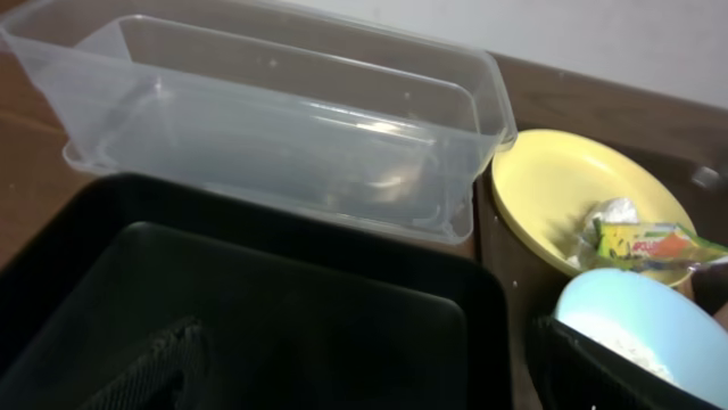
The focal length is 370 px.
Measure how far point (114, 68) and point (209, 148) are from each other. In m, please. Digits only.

0.070

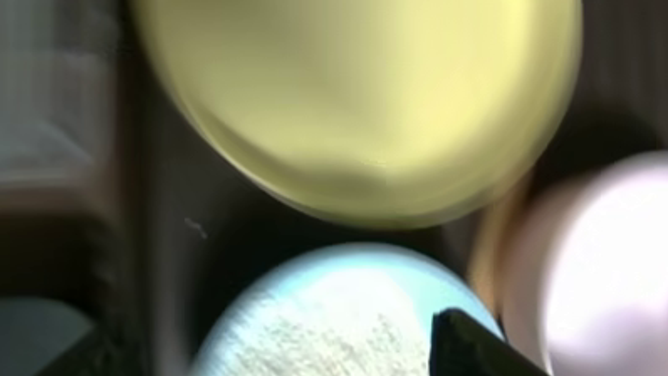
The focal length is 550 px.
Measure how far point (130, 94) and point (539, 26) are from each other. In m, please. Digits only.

0.176

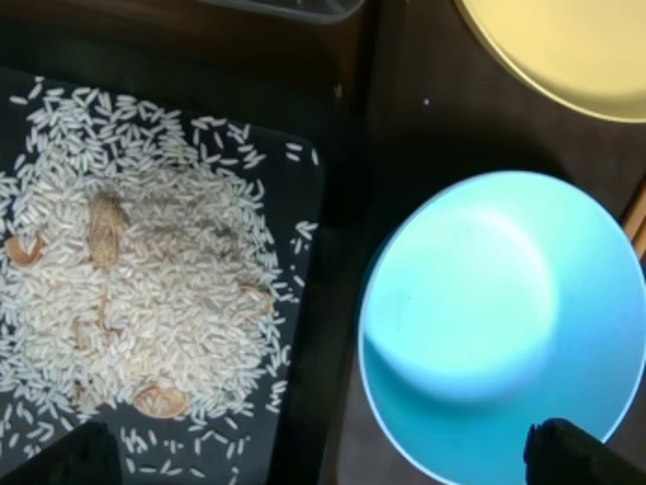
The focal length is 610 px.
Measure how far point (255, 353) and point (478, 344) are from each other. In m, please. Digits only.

0.097

